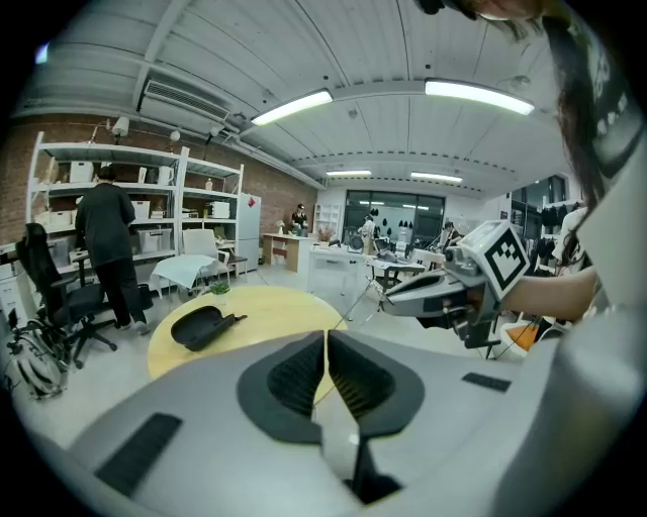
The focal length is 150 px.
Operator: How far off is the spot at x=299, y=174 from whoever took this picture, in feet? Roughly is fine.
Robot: approximately 13 feet
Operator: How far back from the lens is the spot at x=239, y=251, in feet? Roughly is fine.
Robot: approximately 8 feet
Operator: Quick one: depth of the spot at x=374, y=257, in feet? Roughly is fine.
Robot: approximately 7 feet
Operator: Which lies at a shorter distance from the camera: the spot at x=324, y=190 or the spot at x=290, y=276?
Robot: the spot at x=290, y=276
